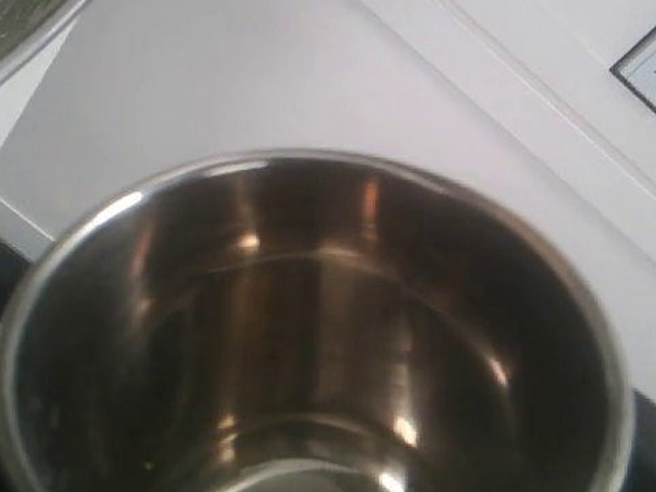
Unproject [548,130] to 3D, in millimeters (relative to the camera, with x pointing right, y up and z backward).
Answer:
(256, 134, -785)

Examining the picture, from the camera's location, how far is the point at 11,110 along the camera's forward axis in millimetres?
339

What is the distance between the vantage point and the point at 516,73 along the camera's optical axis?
76.3 cm

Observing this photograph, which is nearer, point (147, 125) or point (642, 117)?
point (642, 117)

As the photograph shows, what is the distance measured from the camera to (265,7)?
777 millimetres

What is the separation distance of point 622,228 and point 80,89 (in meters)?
0.694

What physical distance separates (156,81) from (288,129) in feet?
0.578

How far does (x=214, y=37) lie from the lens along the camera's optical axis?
0.802 meters

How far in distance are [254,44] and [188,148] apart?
0.165 m

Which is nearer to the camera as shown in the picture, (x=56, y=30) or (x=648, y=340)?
(x=56, y=30)

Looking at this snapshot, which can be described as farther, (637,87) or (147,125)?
(147,125)

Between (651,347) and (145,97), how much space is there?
2.335 ft

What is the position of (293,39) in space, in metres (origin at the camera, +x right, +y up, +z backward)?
(-0.041, 0.246, -0.789)

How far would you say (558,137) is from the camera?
786 millimetres

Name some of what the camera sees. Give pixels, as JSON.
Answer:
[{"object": "cup", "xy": [317, 355]}]

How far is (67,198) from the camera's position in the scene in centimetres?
92.8

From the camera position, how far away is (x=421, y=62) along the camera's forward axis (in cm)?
77.6

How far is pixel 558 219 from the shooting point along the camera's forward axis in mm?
829
